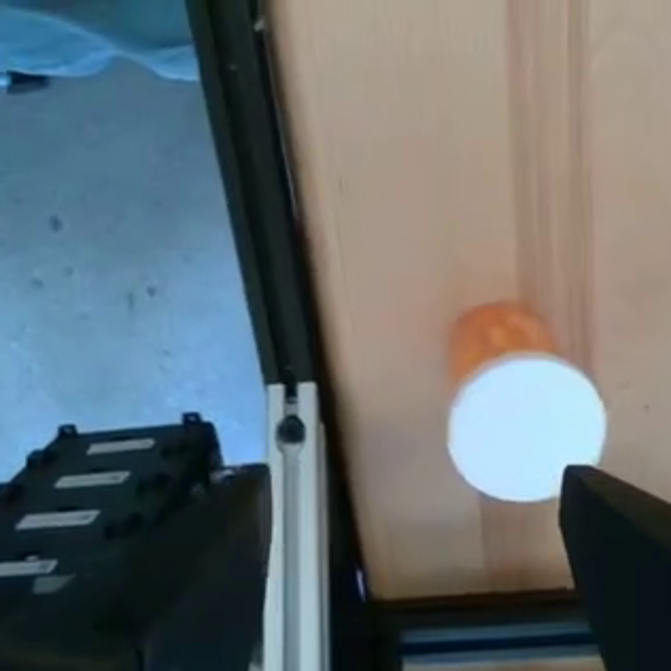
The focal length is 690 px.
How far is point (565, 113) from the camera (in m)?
0.228
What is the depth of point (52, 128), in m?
1.037
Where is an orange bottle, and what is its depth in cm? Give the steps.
Location: (517, 404)
Endpoints: (451, 402), (601, 402)
Span in pixels = 601 - 451 = 150 px
True span ≈ 4.2 cm
Depth = focal length × true span / span in pixels = 690 × 4.2 / 150 = 19.3 cm
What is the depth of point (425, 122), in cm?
23.4
